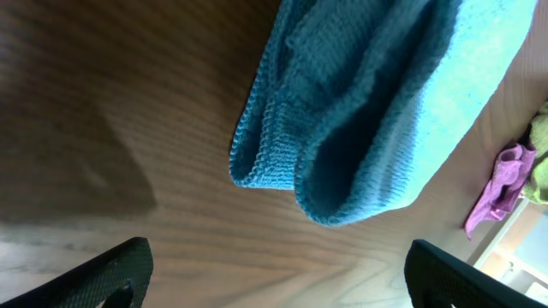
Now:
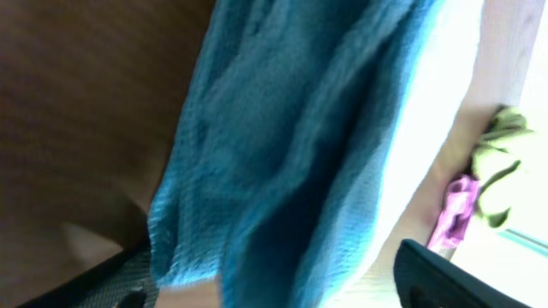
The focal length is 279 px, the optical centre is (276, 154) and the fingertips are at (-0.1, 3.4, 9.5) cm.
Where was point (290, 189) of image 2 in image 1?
[354, 109]
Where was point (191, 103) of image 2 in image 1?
[270, 42]
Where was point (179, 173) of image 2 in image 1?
[258, 102]
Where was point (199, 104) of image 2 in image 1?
[281, 42]
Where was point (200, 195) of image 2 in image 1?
[277, 114]
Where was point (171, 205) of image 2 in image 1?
[249, 131]
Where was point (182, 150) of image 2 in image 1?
[262, 82]
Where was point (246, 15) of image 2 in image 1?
out of view
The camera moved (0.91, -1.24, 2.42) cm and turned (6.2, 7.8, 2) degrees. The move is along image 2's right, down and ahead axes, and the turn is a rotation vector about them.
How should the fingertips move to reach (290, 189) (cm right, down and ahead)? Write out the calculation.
Same point in image 1: (354, 109)
Lens distortion: small
Without the rotation = (354, 109) rotated by (-6.2, -7.8, -2) degrees = (313, 138)
Shift in y = 138 - 189 = -51 px
Pixels from centre = 138 - 154 = -16 px
Depth = (focal length * move down - pixels from centre * move ahead) / shift = (279 * (-1.24) - (-16) * 2.42) / (-51) = (-345.96 - (-38.72)) / (-51) = -307.24 / (-51) = 6.0 cm
Right of the camera = (x - centre x) * depth / focal length = (290 - 276) * 6.0 / 279 = 0.3 cm
Down from the camera = (y - centre y) * depth / focal length = (189 - 154) * 6.0 / 279 = 0.8 cm
Offset = (right, down, depth) - fingertips = (0.3, 0.8, 6.0) - (-0.1, 3.4, 9.5) = (0.4, -2.6, -3.5) cm
If I closed now, would that point be between the fingertips? no
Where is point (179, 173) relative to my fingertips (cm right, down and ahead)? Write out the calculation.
Same point in image 1: (258, 102)
Lens distortion: small
Without the rotation = (258, 102) rotated by (-6.2, -7.8, -2) degrees = (218, 133)
Shift in y = 133 - 173 = -40 px
Pixels from centre = 133 - 154 = -21 px
Depth = (focal length * move down - pixels from centre * move ahead) / shift = (279 * (-1.24) - (-21) * 2.42) / (-40) = (-345.96 - (-50.82)) / (-40) = -295.14 / (-40) = 7.4 cm
Right of the camera = (x - centre x) * depth / focal length = (179 - 276) * 7.4 / 279 = -2.6 cm
Down from the camera = (y - centre y) * depth / focal length = (173 - 154) * 7.4 / 279 = 0.5 cm
Offset = (right, down, depth) - fingertips = (-2.6, 0.5, 7.4) - (-0.1, 3.4, 9.5) = (-2.5, -2.9, -2.1) cm
If I closed now, would that point be between the fingertips? no
